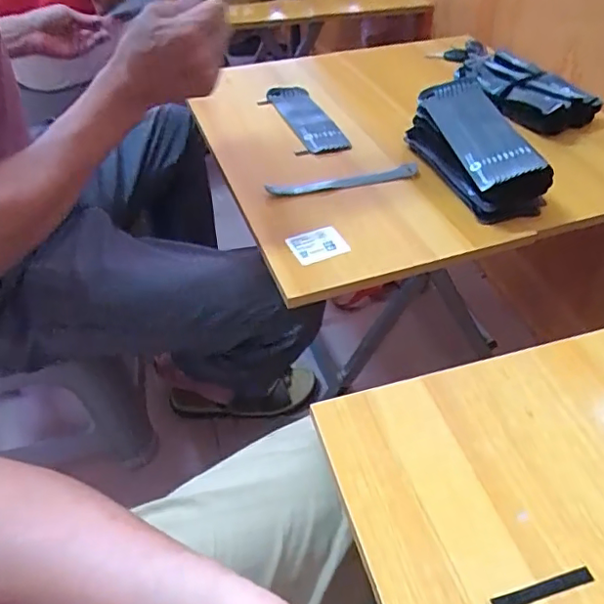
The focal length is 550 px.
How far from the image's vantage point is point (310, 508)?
0.42 metres

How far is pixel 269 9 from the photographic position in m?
1.25

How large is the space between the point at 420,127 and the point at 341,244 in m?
0.24

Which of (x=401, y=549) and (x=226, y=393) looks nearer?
(x=401, y=549)

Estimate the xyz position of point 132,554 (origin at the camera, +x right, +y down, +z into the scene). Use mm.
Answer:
(-86, 128, 293)

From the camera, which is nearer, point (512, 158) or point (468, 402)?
point (468, 402)

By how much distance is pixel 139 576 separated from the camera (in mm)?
284

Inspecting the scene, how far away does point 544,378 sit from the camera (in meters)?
0.47

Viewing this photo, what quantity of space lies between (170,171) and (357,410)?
76.2 cm

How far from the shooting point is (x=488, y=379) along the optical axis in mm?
466

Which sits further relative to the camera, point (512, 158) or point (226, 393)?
point (226, 393)

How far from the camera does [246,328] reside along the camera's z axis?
64.4cm

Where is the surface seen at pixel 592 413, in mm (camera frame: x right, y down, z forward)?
(234, 90, 443)

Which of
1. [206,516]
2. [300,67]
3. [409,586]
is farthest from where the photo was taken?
[300,67]

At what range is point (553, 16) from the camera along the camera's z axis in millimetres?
1003

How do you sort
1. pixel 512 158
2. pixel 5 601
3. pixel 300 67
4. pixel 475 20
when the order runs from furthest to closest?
pixel 475 20, pixel 300 67, pixel 512 158, pixel 5 601

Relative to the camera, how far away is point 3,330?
2.109 ft

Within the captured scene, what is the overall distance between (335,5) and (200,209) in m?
0.80

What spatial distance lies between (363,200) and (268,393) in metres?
0.47

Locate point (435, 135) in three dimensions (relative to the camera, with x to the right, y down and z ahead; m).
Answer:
(0.177, -0.221, 0.719)

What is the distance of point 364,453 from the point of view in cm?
42.0

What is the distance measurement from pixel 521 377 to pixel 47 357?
1.727 ft

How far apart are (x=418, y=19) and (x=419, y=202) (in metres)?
0.85
